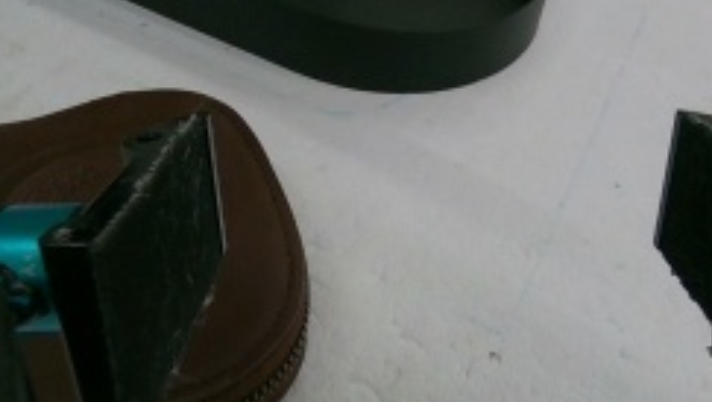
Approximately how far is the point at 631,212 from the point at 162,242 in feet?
0.588

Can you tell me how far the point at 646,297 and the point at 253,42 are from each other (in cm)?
17.2

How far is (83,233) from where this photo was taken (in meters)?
0.075

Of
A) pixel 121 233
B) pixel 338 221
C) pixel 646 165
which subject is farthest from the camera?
pixel 646 165

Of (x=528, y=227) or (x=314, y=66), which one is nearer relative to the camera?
(x=528, y=227)

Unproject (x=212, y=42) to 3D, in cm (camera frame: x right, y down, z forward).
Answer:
(-5.8, -6.5, 26.3)

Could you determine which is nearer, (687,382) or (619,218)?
(687,382)

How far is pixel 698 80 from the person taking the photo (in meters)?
0.272

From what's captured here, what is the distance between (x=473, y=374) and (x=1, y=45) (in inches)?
8.49

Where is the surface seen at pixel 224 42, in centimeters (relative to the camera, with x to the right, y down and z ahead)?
(-5.4, -6.5, 26.4)

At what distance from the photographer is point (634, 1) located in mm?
311

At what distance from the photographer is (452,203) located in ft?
0.710

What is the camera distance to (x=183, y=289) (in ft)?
0.316

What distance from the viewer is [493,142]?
23.7 centimetres

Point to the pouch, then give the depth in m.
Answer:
(253, 262), 0.162 m

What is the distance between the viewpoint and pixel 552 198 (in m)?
0.222

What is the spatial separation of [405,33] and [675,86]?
12.7 cm

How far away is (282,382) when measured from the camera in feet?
0.528
